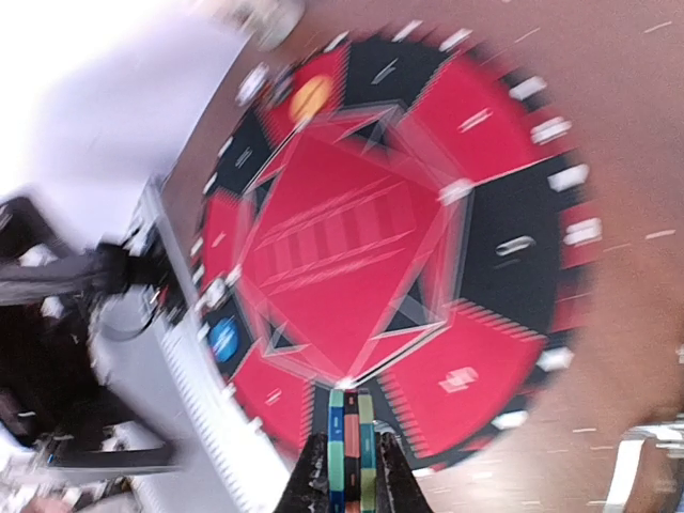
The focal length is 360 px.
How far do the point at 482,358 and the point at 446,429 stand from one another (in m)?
0.068

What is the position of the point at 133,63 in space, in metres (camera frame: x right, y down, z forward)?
(-0.351, -0.311, 0.468)

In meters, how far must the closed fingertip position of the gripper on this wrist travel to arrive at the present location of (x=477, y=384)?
0.201

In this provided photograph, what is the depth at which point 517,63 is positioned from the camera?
0.261 meters

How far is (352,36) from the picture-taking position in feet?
1.218

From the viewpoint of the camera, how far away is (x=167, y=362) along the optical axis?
1.753 ft

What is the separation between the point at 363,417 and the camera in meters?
0.081

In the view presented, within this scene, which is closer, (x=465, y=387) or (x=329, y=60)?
(x=465, y=387)

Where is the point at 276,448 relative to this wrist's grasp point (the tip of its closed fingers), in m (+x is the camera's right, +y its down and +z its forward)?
(-0.084, 0.171, 0.283)

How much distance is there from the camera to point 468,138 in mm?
283

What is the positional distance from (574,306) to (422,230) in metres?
0.138

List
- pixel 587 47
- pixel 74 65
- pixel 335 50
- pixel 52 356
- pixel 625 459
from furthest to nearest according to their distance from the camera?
pixel 74 65
pixel 335 50
pixel 587 47
pixel 625 459
pixel 52 356

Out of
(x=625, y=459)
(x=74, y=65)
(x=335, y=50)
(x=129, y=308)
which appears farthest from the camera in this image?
(x=129, y=308)

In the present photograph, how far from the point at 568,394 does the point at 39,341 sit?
0.333 meters

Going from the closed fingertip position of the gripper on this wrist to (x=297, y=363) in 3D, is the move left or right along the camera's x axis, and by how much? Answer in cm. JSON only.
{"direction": "left", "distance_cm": 5.4}

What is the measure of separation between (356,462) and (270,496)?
40.6 cm

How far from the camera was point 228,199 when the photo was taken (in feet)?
1.529

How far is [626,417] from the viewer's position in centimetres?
18.9

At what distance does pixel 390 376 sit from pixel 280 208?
0.218m

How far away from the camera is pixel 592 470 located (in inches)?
7.69

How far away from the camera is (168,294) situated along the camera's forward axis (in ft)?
1.775

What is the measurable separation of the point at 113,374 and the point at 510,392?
2.720ft

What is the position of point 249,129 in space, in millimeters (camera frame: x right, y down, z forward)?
(-131, -165, 457)

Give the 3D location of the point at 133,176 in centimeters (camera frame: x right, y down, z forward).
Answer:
(-43.3, -15.4, 63.7)

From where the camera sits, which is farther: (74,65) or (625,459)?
(74,65)

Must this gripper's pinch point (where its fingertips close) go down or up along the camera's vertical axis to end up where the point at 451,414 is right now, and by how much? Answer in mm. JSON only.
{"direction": "down", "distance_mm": 76}

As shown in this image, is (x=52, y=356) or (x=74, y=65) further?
(x=74, y=65)
